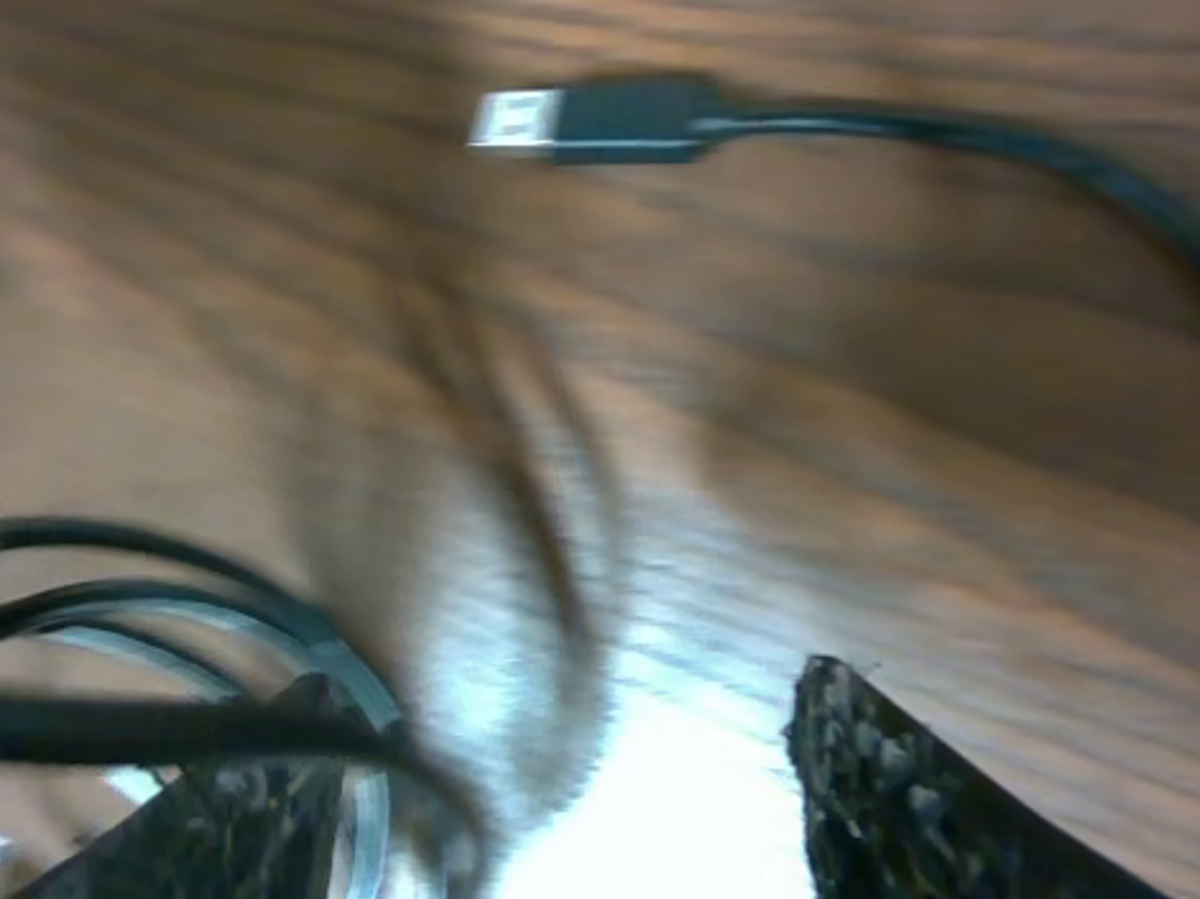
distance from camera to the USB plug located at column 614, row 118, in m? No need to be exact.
0.15
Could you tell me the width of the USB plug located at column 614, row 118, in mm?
15
